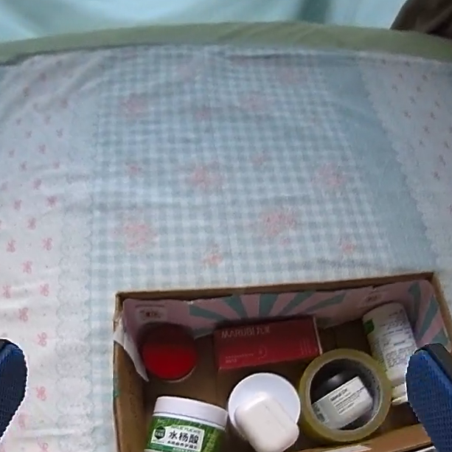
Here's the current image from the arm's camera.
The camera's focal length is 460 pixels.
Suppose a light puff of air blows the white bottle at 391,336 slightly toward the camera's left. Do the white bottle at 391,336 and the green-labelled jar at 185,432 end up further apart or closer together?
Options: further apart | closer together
closer together
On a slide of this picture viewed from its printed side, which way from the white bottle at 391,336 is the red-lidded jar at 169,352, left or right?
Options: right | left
left
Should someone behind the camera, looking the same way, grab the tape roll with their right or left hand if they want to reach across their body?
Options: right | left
left
